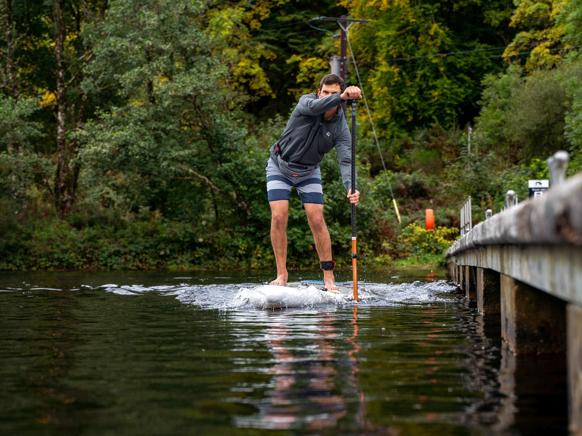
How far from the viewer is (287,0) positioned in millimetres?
30639

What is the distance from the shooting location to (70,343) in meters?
4.59

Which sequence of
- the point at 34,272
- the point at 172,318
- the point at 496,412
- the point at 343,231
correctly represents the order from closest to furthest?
the point at 496,412, the point at 172,318, the point at 34,272, the point at 343,231

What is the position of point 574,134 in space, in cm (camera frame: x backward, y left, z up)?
(-2188, -849, 249)

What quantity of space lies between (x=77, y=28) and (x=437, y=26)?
13616 millimetres

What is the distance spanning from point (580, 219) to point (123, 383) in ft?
7.03

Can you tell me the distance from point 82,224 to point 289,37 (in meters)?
13.0

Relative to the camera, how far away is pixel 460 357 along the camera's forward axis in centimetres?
387

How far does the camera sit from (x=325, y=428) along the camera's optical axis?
92.5 inches

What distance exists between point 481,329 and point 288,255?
15158 millimetres

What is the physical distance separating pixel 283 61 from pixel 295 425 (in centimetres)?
3052

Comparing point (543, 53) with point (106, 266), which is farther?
point (543, 53)

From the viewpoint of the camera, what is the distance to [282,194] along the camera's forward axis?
7.74 meters

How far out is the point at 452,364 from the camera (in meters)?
3.61

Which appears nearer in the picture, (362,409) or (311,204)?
(362,409)

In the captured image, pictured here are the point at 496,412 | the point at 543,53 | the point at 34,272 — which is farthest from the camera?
the point at 543,53

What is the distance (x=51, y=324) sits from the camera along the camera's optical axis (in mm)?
5725

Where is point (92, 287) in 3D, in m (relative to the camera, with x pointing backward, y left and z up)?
(-10.84, 2.86, -1.01)

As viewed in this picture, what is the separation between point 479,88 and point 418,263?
520 inches

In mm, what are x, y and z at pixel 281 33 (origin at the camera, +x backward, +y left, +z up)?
(-31025, 401, 7690)

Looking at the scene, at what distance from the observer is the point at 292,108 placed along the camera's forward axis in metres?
30.6

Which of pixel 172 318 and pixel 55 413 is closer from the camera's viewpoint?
pixel 55 413

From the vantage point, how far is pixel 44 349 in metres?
4.31
